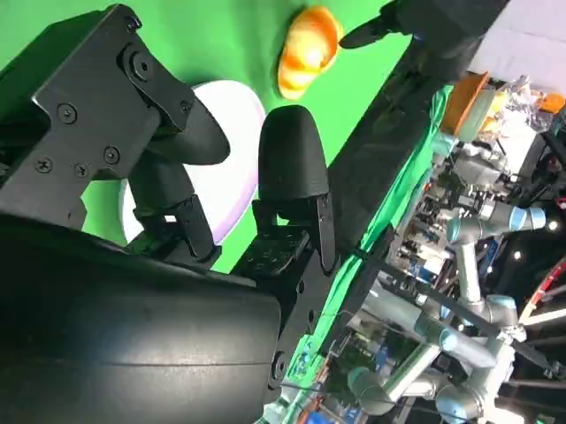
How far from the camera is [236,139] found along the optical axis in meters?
0.379

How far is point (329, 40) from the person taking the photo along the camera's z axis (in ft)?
1.222

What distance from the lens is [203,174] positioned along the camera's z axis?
14.59 inches

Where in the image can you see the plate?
(234,124)

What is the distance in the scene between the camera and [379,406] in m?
1.092

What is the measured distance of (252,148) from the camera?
0.408 meters
